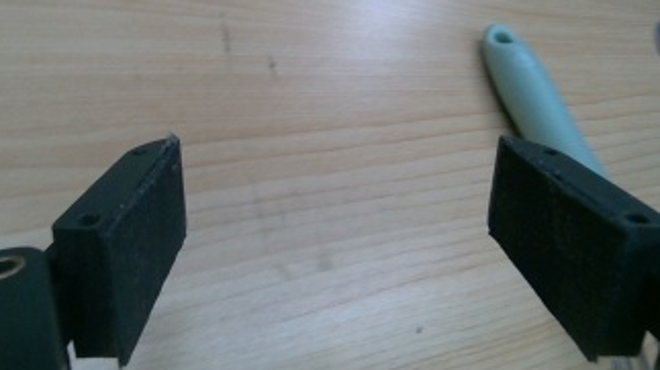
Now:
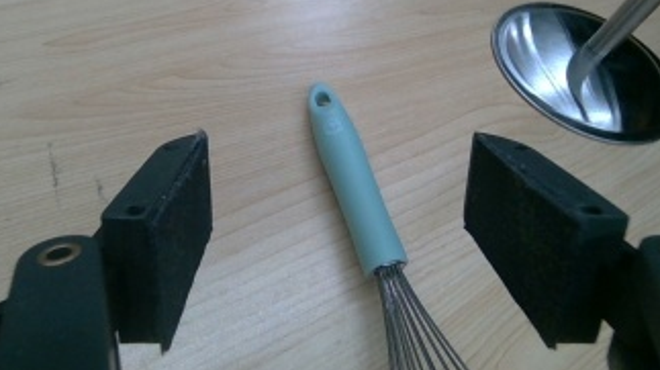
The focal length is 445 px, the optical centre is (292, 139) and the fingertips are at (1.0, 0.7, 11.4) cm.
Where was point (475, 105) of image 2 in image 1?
[644, 90]
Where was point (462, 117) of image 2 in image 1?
[633, 98]
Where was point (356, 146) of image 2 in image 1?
[547, 82]
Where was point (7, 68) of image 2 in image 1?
out of view
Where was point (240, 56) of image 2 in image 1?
out of view
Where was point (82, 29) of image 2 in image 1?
out of view
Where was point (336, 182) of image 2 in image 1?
[524, 114]
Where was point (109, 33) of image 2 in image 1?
out of view
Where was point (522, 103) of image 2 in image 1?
out of view
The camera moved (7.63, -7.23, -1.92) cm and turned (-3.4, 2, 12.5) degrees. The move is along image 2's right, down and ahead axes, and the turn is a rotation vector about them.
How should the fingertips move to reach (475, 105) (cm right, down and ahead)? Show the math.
Match in image 1: (644, 90)
Lens distortion: small
With the camera's turn undone = (644, 90) rotated by (3.4, -2, -12.5) degrees = (603, -8)
Parallax in x = 603 - 475 = 128 px
Pixels from centre = 603 - 292 = 311 px
Depth = (focal length * move right - pixels from centre * move ahead) / parallax = (445 * 7.63 - 311 * (-1.92)) / 128 = (3395.35 - (-597.12)) / 128 = 3992.47 / 128 = 31.2 cm
Right of the camera = (x - centre x) * depth / focal length = (475 - 292) * 31.2 / 445 = 12.8 cm
Down from the camera = (y - centre y) * depth / focal length = (105 - 139) * 31.2 / 445 = -2.4 cm
From the fingertips = (right, down, depth) - fingertips = (12.8, -2.4, 31.2) - (1.0, 0.7, 11.4) = (11.8, -3.1, 19.8) cm
Between the fingers? no
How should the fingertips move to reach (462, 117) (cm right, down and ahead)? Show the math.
Match in image 1: (633, 98)
Lens distortion: small
With the camera's turn undone = (633, 98) rotated by (3.4, -2, -12.5) degrees = (594, 2)
Parallax in x = 594 - 462 = 132 px
Pixels from centre = 594 - 292 = 302 px
Depth = (focal length * move right - pixels from centre * move ahead) / parallax = (445 * 7.63 - 302 * (-1.92)) / 132 = (3395.35 - (-579.84)) / 132 = 3975.19 / 132 = 30.1 cm
Right of the camera = (x - centre x) * depth / focal length = (462 - 292) * 30.1 / 445 = 11.5 cm
Down from the camera = (y - centre y) * depth / focal length = (117 - 139) * 30.1 / 445 = -1.5 cm
From the fingertips = (right, down, depth) - fingertips = (11.5, -1.5, 30.1) - (1.0, 0.7, 11.4) = (10.5, -2.2, 18.7) cm
Between the fingers? no
